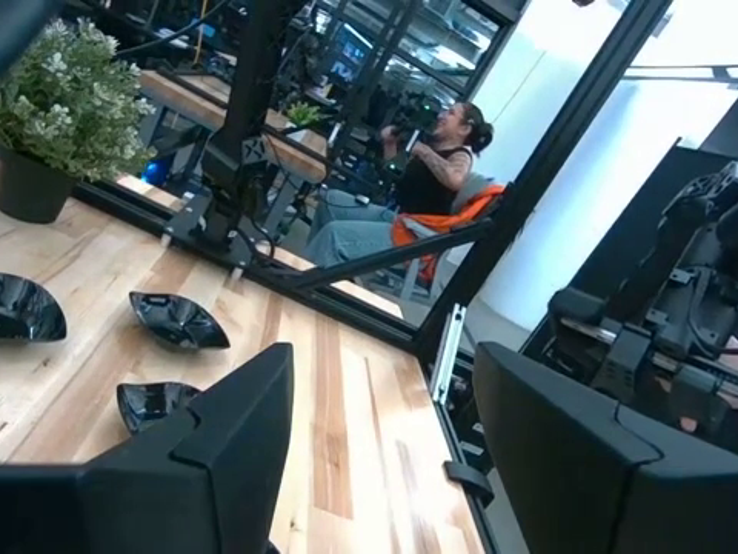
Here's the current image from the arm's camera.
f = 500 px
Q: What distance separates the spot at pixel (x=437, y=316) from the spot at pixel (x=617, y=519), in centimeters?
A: 72.7 cm
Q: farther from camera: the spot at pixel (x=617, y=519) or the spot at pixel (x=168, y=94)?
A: the spot at pixel (x=168, y=94)
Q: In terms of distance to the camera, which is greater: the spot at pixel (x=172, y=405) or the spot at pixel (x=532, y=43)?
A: the spot at pixel (x=532, y=43)
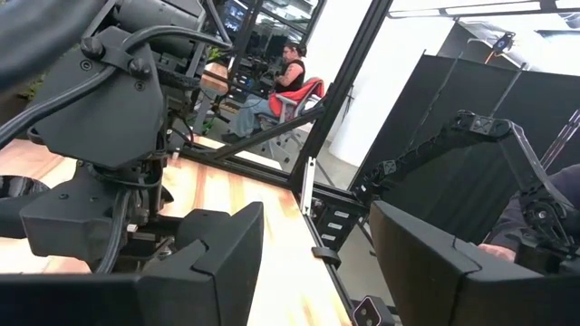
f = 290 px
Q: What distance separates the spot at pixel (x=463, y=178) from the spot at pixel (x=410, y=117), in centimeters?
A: 86.5 cm
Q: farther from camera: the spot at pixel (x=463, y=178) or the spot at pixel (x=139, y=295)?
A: the spot at pixel (x=463, y=178)
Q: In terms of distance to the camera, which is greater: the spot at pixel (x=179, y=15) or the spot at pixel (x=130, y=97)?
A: the spot at pixel (x=179, y=15)
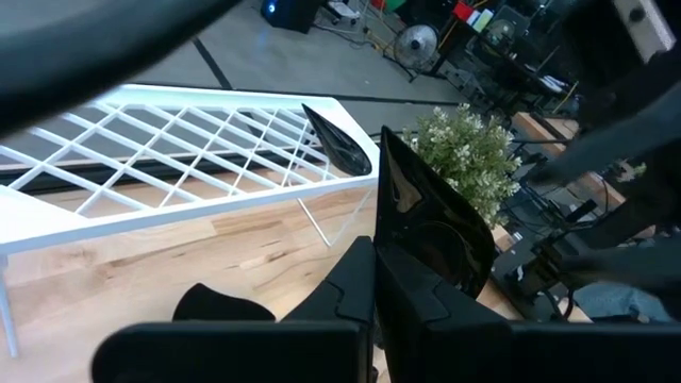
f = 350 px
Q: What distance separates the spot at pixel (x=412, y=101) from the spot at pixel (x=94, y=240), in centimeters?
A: 349.2 cm
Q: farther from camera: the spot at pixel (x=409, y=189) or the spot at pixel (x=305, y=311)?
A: the spot at pixel (x=409, y=189)
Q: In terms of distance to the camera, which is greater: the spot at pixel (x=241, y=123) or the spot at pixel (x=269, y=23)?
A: the spot at pixel (x=269, y=23)
